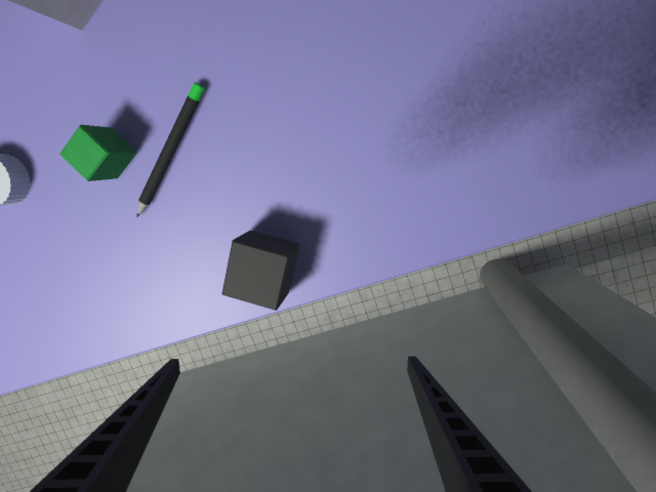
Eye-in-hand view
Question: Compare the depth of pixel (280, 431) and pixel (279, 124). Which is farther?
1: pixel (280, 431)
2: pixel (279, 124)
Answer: 1: pixel (280, 431)

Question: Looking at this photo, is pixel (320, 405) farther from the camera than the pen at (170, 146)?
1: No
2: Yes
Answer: 2: Yes

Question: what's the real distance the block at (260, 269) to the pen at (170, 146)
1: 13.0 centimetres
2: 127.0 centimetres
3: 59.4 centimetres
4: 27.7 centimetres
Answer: 1: 13.0 centimetres

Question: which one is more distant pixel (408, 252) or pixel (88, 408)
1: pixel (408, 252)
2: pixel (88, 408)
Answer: 2: pixel (88, 408)

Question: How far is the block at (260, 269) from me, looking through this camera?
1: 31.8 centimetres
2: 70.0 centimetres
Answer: 1: 31.8 centimetres

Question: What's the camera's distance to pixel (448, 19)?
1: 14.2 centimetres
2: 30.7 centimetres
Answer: 2: 30.7 centimetres

